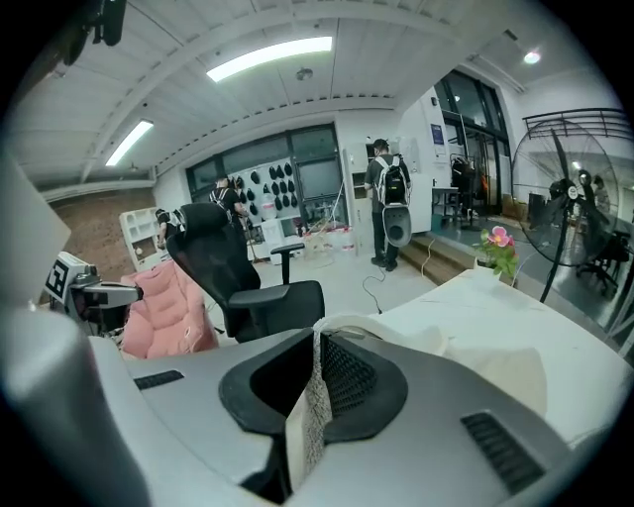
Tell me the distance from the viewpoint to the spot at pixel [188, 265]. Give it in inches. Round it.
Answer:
21 inches.
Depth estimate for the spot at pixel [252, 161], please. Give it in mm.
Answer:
2705 millimeters.
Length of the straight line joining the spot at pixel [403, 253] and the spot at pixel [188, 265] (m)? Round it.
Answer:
2.43 meters.
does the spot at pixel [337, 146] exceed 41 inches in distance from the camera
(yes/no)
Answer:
Yes.
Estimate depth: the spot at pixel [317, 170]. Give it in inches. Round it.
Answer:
109 inches.
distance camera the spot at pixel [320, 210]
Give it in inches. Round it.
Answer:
118 inches.
